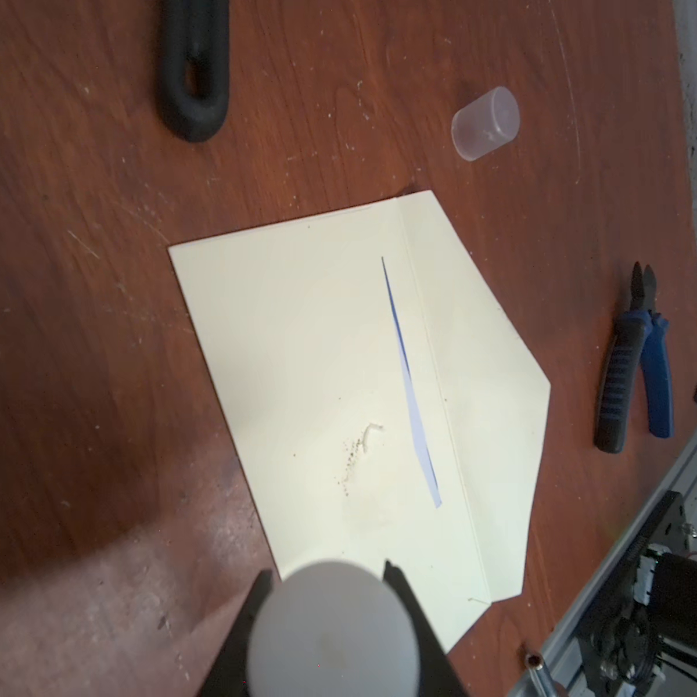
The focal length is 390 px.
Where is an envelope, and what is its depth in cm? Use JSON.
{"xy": [381, 383], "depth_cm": 18.5}
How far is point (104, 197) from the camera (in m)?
0.123
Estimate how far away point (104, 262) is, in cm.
12.3
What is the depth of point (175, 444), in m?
0.135
